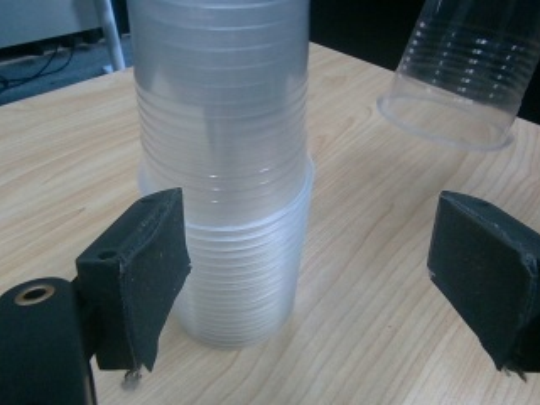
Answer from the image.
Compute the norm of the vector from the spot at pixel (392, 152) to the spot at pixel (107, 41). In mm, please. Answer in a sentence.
Measured in 3D, the distance from the spot at pixel (392, 152) to the spot at pixel (107, 41) is 1619 millimeters.

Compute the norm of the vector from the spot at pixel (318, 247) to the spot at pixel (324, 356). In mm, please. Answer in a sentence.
Measured in 3D, the distance from the spot at pixel (318, 247) to the spot at pixel (324, 356) is 74 millimeters.

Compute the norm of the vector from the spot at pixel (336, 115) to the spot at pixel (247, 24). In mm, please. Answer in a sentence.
Measured in 3D, the distance from the spot at pixel (336, 115) to the spot at pixel (247, 24) is 291 millimeters.

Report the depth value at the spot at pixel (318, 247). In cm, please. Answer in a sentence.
Measured from the camera, the spot at pixel (318, 247) is 24.3 centimeters away.

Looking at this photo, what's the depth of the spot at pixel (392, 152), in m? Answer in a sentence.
The z-distance from the camera to the spot at pixel (392, 152) is 0.329 meters.

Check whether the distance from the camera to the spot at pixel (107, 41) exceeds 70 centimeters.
Yes.

